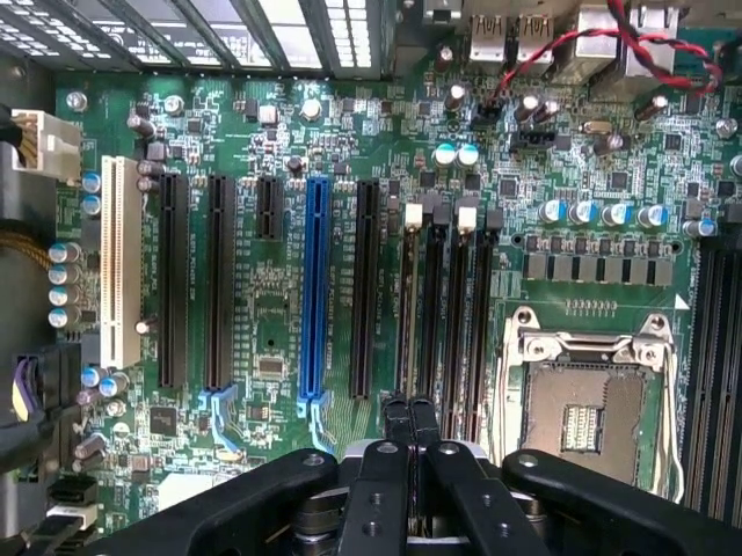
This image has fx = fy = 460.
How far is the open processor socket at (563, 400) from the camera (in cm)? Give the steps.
Real size ≈ 7.7 cm
Edge pixels: (493, 397), (674, 406)
Size in the image = √((674 − 493)² + (406 − 397)²) = 181 px
Depth = focal length × real size / size in the image = 460 × 7.7 / 181 = 19.6 cm
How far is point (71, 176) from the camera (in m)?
0.187
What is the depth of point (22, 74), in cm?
18.2
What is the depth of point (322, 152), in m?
0.190
